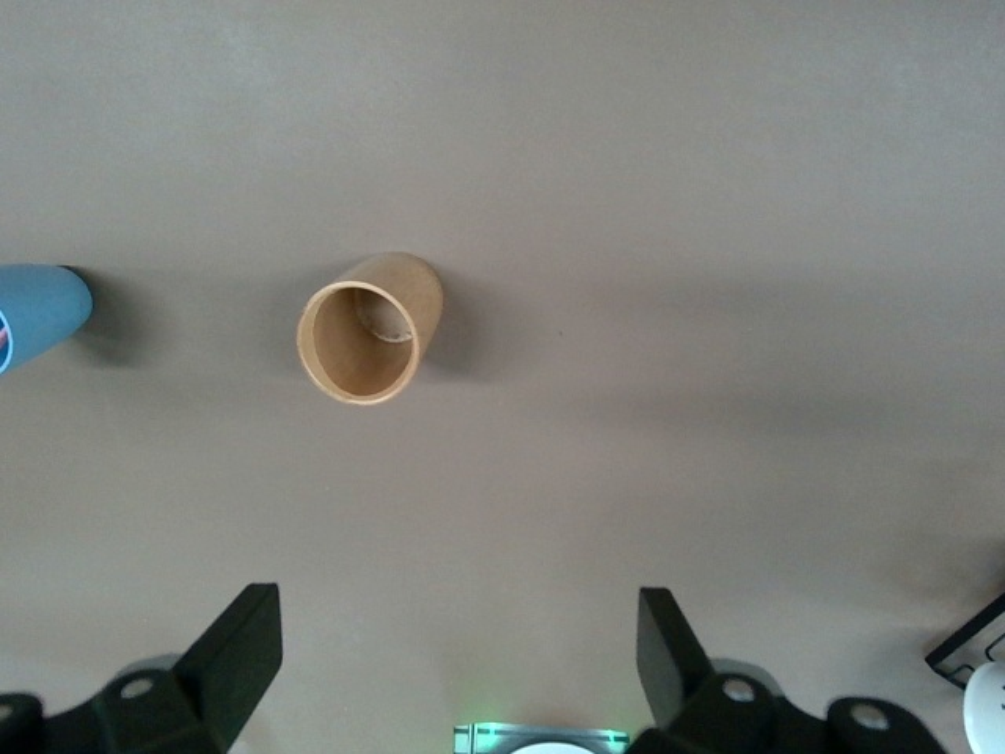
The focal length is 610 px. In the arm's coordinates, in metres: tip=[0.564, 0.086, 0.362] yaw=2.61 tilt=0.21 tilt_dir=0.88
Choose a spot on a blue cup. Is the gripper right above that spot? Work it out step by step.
Blue cup: pixel (38, 314)
Where the gripper would land: (502, 311)
Offset right in the picture: about -0.338 m
Offset up in the picture: about 0.017 m
Picture right, in the arm's axes = (cos(yaw), sin(yaw)) = (cos(2.61), sin(2.61)) = (-0.862, 0.507)
Picture up, in the arm's axes = (-sin(yaw), cos(yaw)) = (-0.507, -0.862)
Move = offset right * picture right + offset up * picture up = -0.338 * (-0.862, 0.507) + 0.017 * (-0.507, -0.862) = (0.283, -0.186) m
New position = tip + move = (0.564, 0.086) + (0.283, -0.186) = (0.847, -0.100) m
Distance to move = sqrt(0.283^2 + (-0.186)^2) = 0.339 m
Lined up (within 0.02 m)? 0.339 >= 0.02, so no
